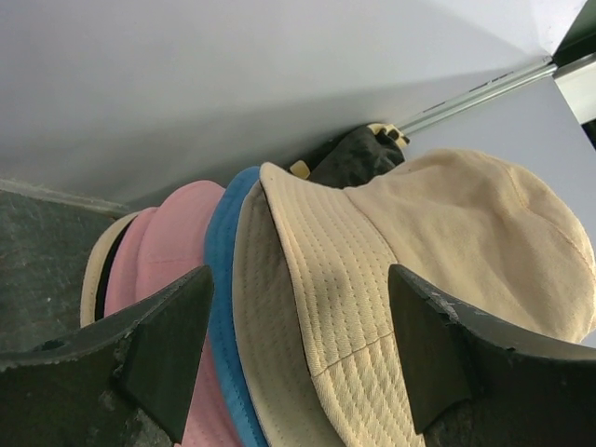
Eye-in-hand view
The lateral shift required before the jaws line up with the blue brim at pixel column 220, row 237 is 5 cm left.
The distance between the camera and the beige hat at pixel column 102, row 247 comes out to 24 cm.
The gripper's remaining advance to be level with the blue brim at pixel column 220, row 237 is 5 cm.
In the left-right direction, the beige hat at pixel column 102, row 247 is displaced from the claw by 13 cm left.
